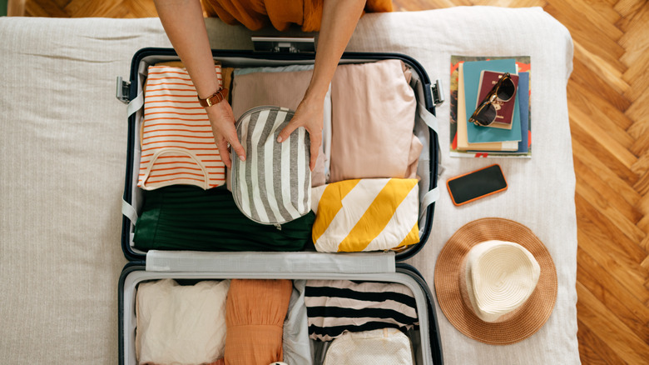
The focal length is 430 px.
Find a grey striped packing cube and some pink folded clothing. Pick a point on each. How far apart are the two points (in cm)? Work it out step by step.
Grey striped packing cube: at (271, 167), depth ≈ 86.2 cm
Pink folded clothing: at (373, 122), depth ≈ 95.1 cm
Difference across the image ≈ 24.0 cm
Depth difference = 95.1 - 86.2 = 8.9 cm
Total distance = √(difference across the image² + depth difference²) = √(24.0² + 8.9²) = 25.6 cm
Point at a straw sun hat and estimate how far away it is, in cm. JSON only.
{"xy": [495, 282], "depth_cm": 96.8}
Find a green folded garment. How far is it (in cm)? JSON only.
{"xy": [211, 223], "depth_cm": 94.6}
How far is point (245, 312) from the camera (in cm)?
94.3
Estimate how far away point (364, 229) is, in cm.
91.8
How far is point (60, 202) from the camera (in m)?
1.047
